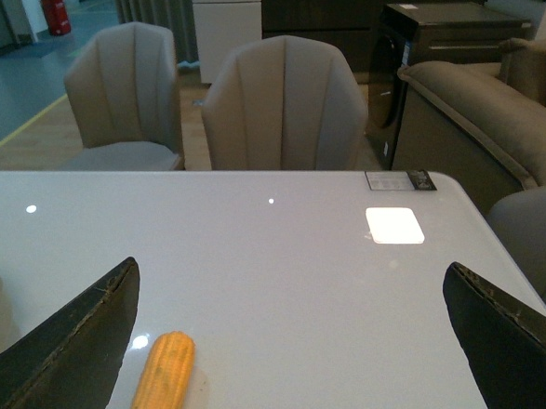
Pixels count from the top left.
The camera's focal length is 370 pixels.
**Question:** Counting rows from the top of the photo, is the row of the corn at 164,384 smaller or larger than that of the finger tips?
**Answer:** larger

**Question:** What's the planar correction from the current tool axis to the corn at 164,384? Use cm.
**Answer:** 10.5 cm left and 28.3 cm down

